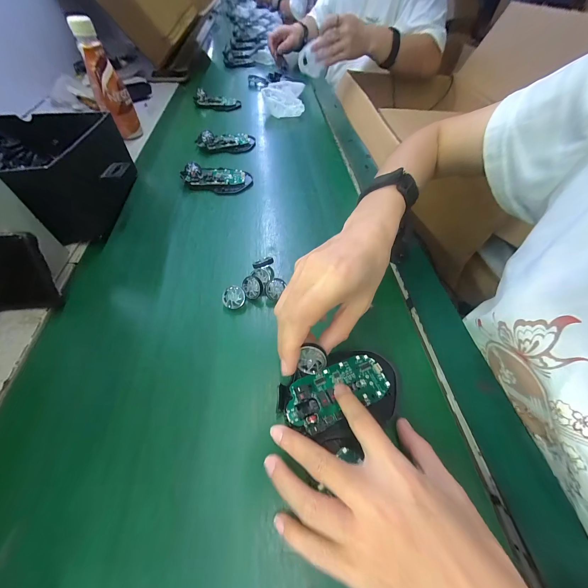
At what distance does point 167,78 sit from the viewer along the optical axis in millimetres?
801

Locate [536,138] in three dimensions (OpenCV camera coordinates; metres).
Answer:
(0.210, -0.135, 0.215)

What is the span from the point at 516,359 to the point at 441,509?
13.2cm

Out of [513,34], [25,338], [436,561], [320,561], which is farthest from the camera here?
[513,34]

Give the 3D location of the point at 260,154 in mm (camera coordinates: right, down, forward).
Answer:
(-68, -288, 512)

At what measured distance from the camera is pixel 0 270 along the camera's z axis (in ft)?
0.941

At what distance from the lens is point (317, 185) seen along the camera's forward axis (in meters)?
0.445

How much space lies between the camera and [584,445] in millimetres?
157

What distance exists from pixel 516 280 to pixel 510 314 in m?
0.032

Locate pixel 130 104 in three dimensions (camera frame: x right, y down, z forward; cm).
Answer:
(-32.9, -38.1, 50.0)

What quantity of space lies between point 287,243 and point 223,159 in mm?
260

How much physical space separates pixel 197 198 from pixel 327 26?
70.3 centimetres

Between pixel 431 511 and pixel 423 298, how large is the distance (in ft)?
0.759

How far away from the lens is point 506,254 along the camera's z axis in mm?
824

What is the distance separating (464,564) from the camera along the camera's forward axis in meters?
0.124

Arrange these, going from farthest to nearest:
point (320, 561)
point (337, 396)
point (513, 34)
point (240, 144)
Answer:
1. point (513, 34)
2. point (240, 144)
3. point (337, 396)
4. point (320, 561)

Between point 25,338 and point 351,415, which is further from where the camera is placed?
point 25,338

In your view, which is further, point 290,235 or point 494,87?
point 494,87

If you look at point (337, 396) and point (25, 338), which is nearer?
point (337, 396)

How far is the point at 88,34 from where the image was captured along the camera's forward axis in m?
0.429

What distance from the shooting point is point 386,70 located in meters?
0.813

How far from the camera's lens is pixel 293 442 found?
7.20 inches

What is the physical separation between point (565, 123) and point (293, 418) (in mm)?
322
